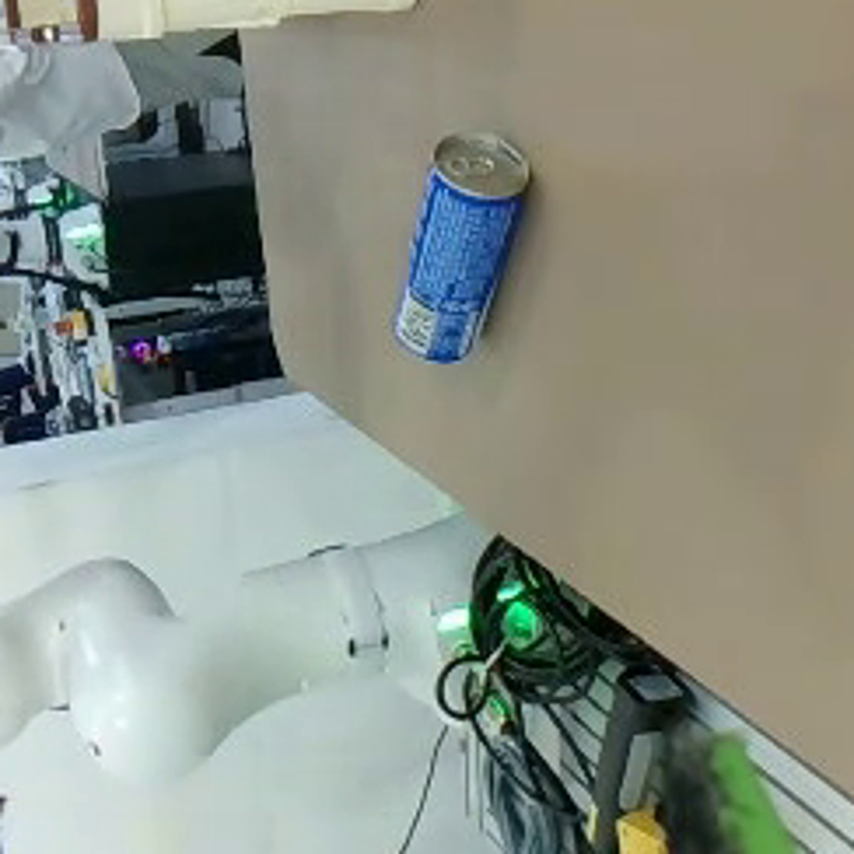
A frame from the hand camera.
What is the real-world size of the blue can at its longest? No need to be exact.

~5 inches

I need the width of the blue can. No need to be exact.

~2 inches

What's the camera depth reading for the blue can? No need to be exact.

~26 inches

